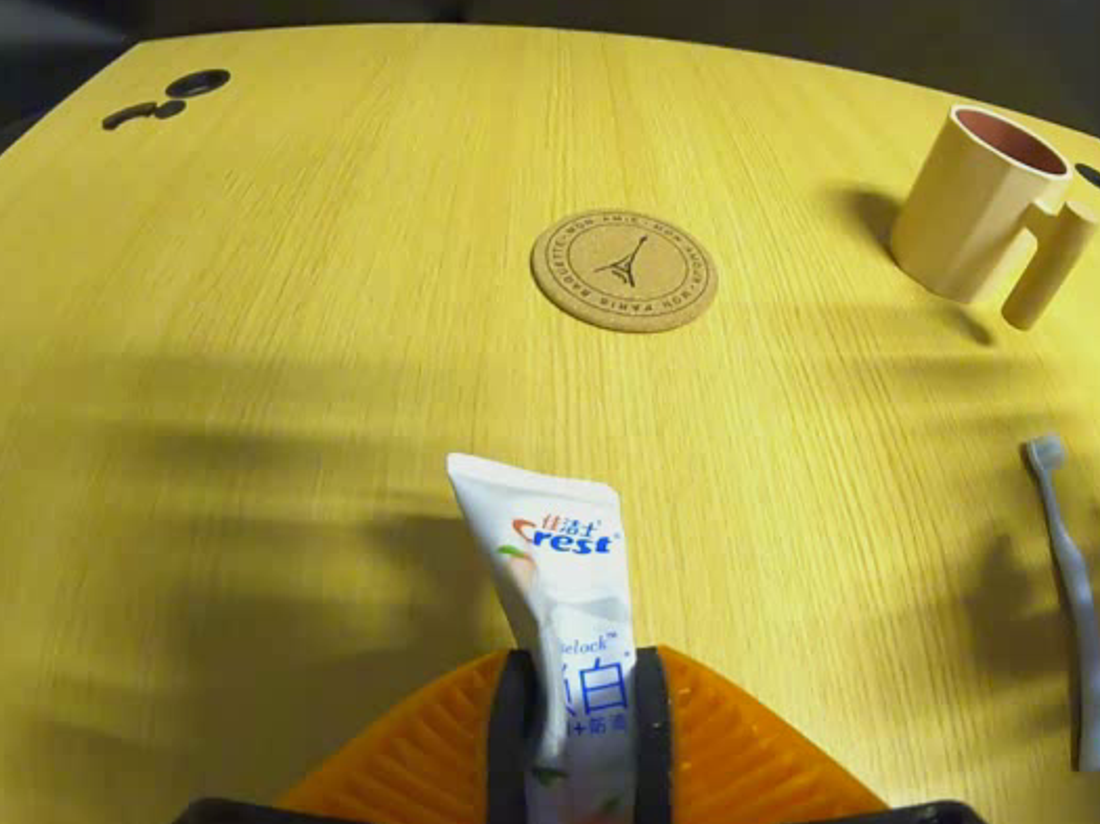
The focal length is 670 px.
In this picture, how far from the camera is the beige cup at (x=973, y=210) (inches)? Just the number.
11.9
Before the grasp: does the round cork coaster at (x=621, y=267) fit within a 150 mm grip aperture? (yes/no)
Yes
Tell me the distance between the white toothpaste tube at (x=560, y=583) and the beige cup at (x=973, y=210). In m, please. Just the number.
0.306
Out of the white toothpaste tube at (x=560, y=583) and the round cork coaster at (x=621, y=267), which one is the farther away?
round cork coaster
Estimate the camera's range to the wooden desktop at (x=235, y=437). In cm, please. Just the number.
23.6
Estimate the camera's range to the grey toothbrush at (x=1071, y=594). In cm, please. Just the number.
22.5
